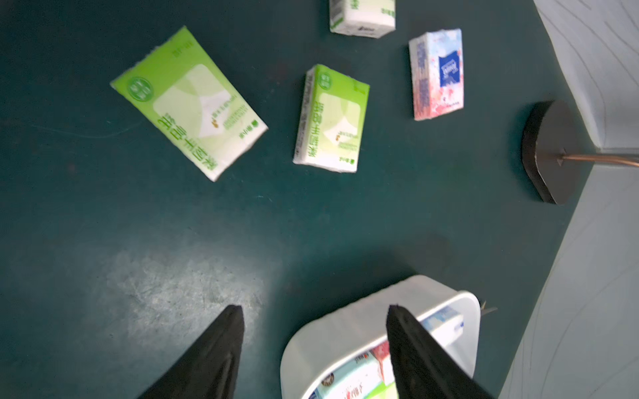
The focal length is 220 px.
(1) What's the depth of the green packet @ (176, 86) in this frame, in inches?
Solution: The distance from the camera to the green packet @ (176, 86) is 5.2 in.
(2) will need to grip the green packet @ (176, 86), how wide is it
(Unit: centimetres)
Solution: The green packet @ (176, 86) is roughly 4.9 cm across.
